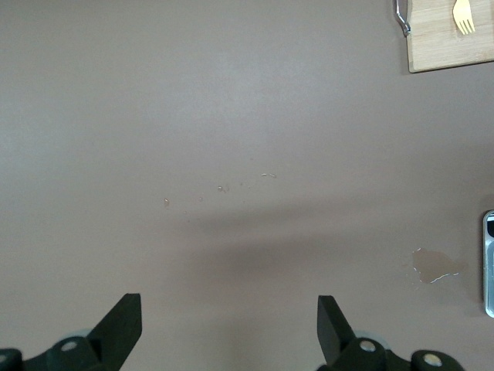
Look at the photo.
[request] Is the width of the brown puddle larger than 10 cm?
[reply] No.
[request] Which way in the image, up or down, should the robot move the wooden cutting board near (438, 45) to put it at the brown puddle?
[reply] Down.
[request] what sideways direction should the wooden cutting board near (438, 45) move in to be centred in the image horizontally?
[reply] Left.
